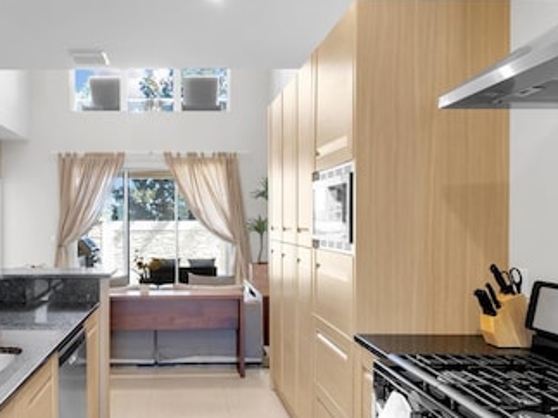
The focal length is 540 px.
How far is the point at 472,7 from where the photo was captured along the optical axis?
2.28 meters

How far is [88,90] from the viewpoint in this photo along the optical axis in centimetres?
774

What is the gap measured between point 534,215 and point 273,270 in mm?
2220

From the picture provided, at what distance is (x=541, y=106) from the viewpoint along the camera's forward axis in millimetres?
1894

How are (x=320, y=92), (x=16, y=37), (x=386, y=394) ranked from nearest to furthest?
(x=386, y=394)
(x=320, y=92)
(x=16, y=37)

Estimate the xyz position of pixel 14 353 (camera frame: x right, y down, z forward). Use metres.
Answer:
(-0.97, 0.53, 1.82)

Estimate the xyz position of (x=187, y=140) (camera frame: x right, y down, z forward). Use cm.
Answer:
(-137, -100, 782)

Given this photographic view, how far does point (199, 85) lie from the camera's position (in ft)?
26.1

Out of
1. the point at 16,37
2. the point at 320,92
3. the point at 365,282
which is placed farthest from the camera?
the point at 16,37

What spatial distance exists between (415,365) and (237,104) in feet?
22.1

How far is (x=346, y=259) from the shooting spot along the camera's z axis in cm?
234

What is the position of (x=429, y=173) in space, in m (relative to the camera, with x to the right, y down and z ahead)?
(0.57, -0.14, 2.25)

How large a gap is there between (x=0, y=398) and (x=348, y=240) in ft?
4.77

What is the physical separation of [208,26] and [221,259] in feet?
16.3

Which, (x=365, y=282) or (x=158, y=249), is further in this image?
(x=158, y=249)

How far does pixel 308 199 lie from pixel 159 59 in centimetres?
191

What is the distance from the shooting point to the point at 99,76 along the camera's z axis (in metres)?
7.71

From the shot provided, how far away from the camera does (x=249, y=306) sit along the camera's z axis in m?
4.92

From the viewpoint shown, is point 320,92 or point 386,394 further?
point 320,92

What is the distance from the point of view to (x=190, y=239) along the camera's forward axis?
7.95 metres

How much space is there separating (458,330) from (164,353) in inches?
124

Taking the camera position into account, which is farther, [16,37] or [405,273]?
[16,37]
